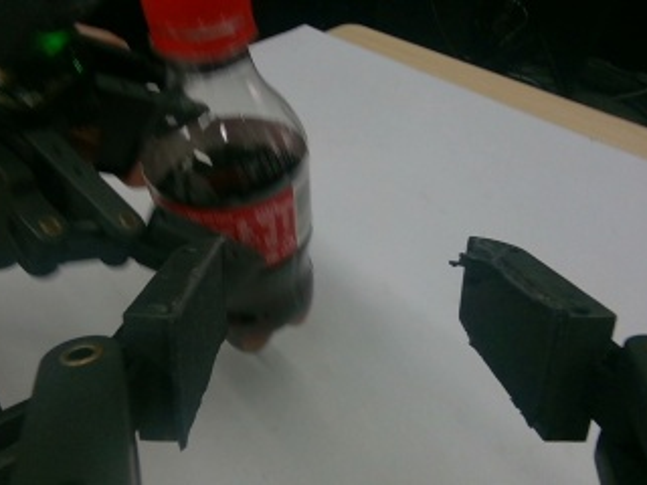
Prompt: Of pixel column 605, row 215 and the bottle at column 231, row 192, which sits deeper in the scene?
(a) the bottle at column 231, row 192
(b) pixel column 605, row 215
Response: b

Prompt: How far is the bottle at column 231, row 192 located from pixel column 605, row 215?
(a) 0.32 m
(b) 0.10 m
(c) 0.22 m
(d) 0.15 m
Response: a

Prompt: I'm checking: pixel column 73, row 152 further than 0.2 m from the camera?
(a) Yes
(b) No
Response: b

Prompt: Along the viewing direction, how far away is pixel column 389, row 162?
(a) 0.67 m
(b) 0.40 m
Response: b

